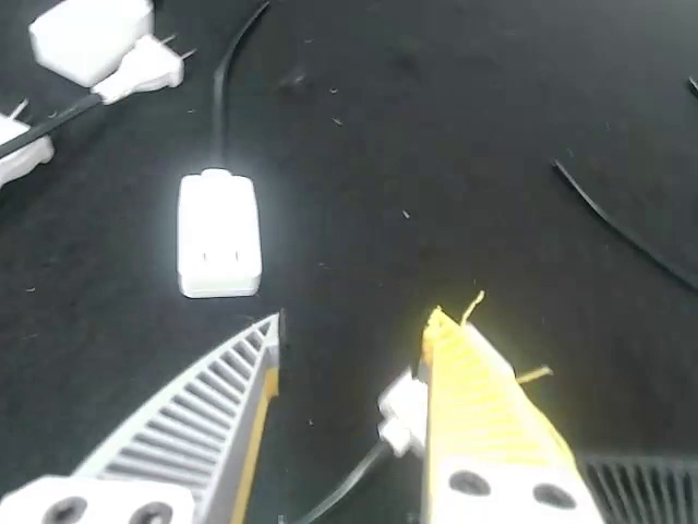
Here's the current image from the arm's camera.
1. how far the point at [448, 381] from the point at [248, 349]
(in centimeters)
4.3
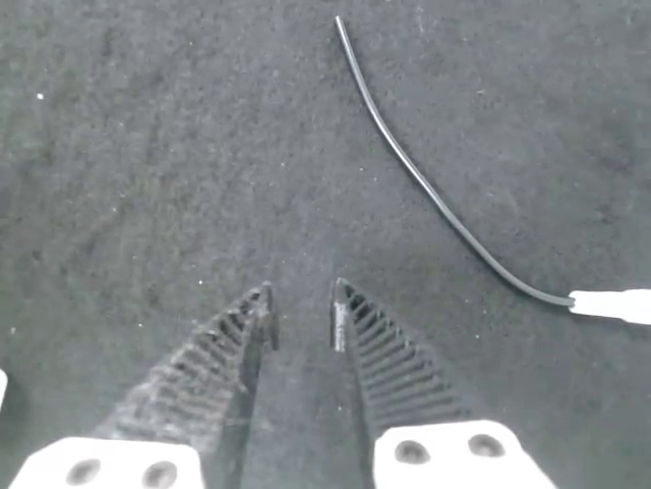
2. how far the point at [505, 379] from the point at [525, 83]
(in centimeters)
9.9
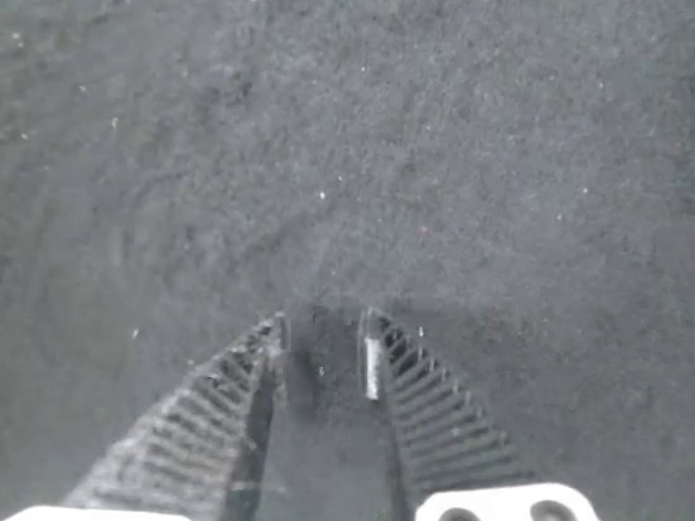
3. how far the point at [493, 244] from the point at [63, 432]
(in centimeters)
10.5
